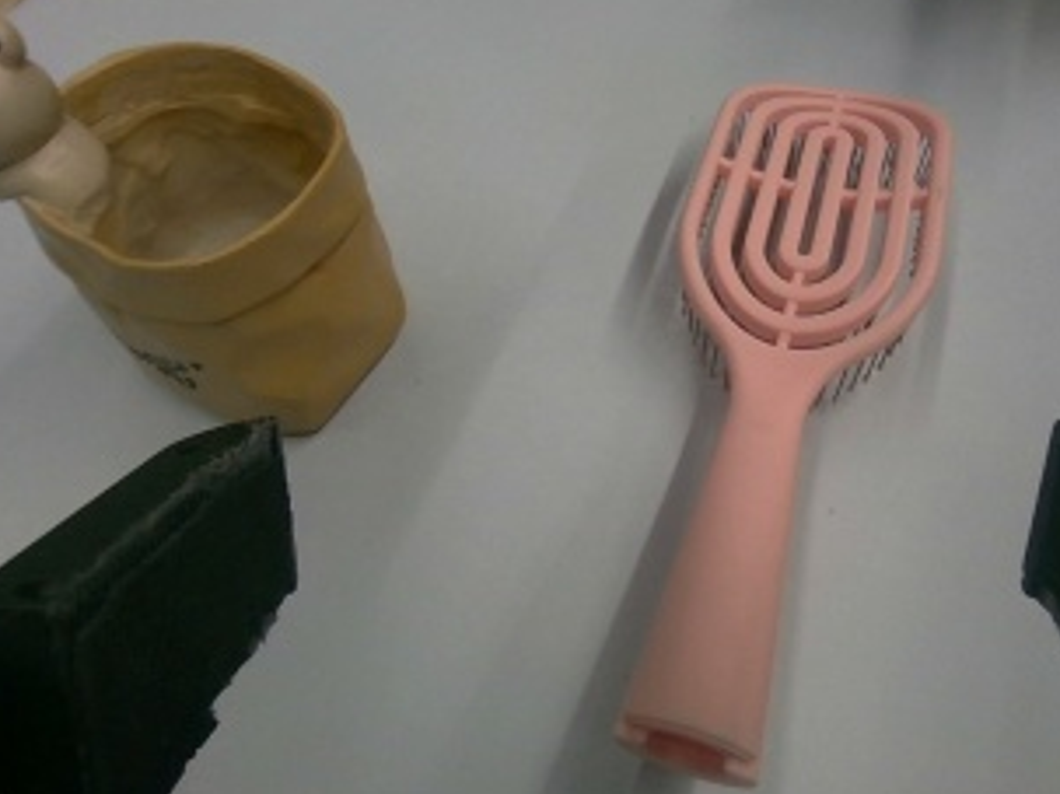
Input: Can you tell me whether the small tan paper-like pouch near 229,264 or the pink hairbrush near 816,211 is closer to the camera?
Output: the small tan paper-like pouch
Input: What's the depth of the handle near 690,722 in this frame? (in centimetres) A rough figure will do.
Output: about 15 centimetres
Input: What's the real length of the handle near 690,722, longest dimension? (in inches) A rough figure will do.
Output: about 4 inches
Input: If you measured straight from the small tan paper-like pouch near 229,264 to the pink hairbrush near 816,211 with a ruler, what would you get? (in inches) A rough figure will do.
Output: about 6 inches
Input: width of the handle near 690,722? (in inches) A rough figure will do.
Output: about 1 inch
